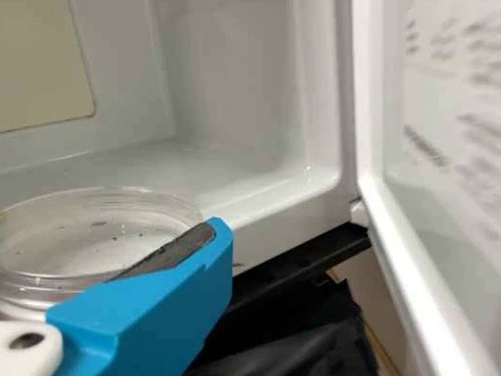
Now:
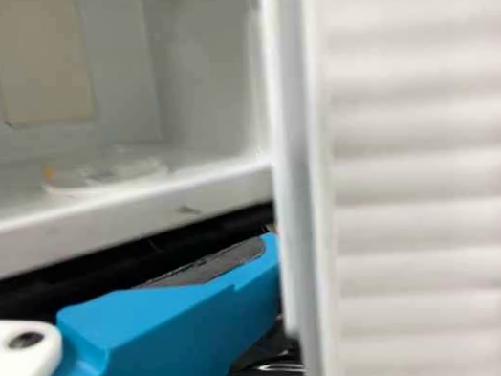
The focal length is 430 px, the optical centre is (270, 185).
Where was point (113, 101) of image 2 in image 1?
[115, 95]
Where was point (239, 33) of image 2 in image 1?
[280, 10]
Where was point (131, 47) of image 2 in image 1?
[133, 26]
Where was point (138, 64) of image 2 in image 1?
[142, 47]
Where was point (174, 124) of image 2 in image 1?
[191, 122]
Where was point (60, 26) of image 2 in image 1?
[44, 4]
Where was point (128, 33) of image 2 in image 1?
[129, 9]
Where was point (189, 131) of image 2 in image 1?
[211, 132]
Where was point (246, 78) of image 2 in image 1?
[290, 71]
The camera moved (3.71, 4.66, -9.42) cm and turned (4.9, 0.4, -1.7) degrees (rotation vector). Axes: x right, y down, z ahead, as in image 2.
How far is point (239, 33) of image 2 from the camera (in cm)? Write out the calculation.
In image 1: (280, 10)
Lens distortion: small
Without the rotation = (280, 10) rotated by (-4.9, -0.4, 1.7) degrees = (281, 52)
Parallax in x = 281 - 239 = 42 px
Pixels from centre = 281 - 270 = 11 px
Depth = (focal length * move right - pixels from centre * move ahead) / parallax = (430 * 3.71 - 11 * (-9.42)) / 42 = (1595.3 - (-103.62)) / 42 = 1698.92 / 42 = 40.5 cm
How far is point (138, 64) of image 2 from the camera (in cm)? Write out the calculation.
In image 1: (142, 47)
Lens distortion: small
Without the rotation = (142, 47) rotated by (-4.9, -0.4, 1.7) degrees = (145, 83)
Parallax in y = 83 - 64 = 19 px
Pixels from centre = 83 - 185 = -102 px
Depth = (focal length * move down - pixels from centre * move ahead) / parallax = (430 * 4.66 - (-102) * (-9.42)) / 19 = (2003.8 - 960.84) / 19 = 1042.96 / 19 = 54.9 cm
